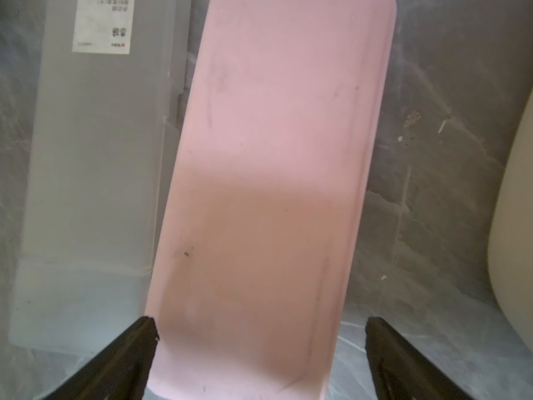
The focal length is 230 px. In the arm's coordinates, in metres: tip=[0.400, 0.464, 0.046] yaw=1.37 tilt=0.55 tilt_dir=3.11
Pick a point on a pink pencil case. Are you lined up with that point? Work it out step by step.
Pink pencil case: at (268, 194)
Spot straight below the gripper: (257, 322)
Offset right in the image ≈ 0.005 m
Offset up in the image ≈ 0.054 m
Image right, in the arm's axes = (cos(yaw), sin(yaw)) = (cos(1.37), sin(1.37)) = (0.199, 0.980)
Image up, in the arm's axes = (-sin(yaw), cos(yaw)) = (-0.980, 0.199)
Move = offset right · image right + offset up · image up = 0.005 · (0.199, 0.980) + 0.054 · (-0.980, 0.199) = (-0.052, 0.016) m
Target = tip + move = (0.400, 0.464) + (-0.052, 0.016) = (0.348, 0.480) m
Length of the move = √((-0.052)² + 0.016²) = 0.054 m
Lined up (within 0.02 m)? 0.054 ≥ 0.02, so no
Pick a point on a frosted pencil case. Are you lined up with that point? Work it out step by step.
Frosted pencil case: at (96, 173)
Spot straight below the gripper: (257, 322)
Offset right in the image ≈ -0.105 m
Offset up in the image ≈ 0.069 m
Image right, in the arm's axes = (cos(yaw), sin(yaw)) = (cos(1.37), sin(1.37)) = (0.199, 0.980)
Image up, in the arm's axes = (-sin(yaw), cos(yaw)) = (-0.980, 0.199)
Move = offset right · image right + offset up · image up = -0.105 · (0.199, 0.980) + 0.069 · (-0.980, 0.199) = (-0.089, -0.089) m
Target = tip + move = (0.400, 0.464) + (-0.089, -0.089) = (0.311, 0.375) m
Length of the move = √((-0.089)² + (-0.089)²) = 0.126 m
Lined up (within 0.02 m)? 0.126 ≥ 0.02, so no
